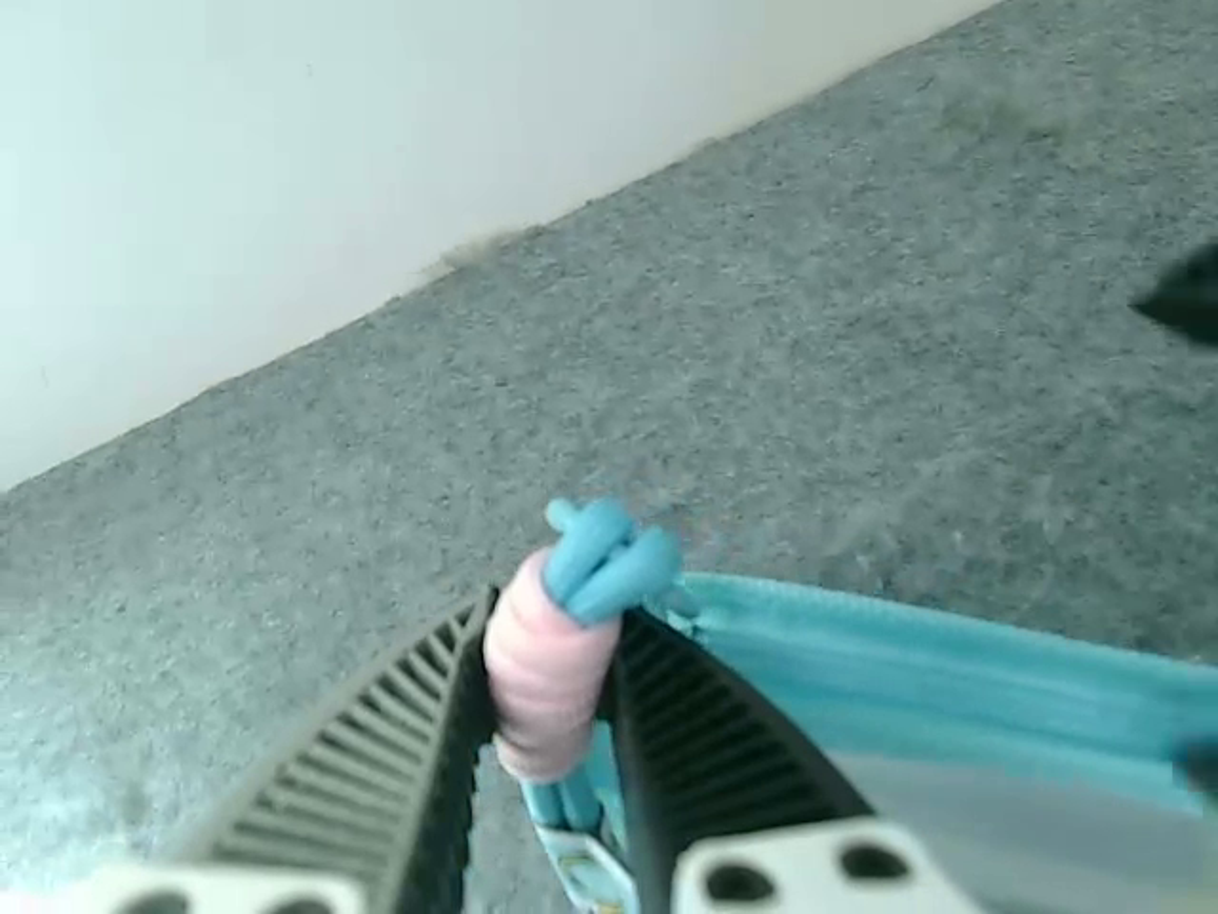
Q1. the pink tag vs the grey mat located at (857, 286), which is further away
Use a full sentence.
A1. Given the pink tag and the grey mat, the farther one from the lens is the grey mat.

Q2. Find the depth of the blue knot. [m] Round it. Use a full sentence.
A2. In this image, the depth of the blue knot is roughly 0.09m.

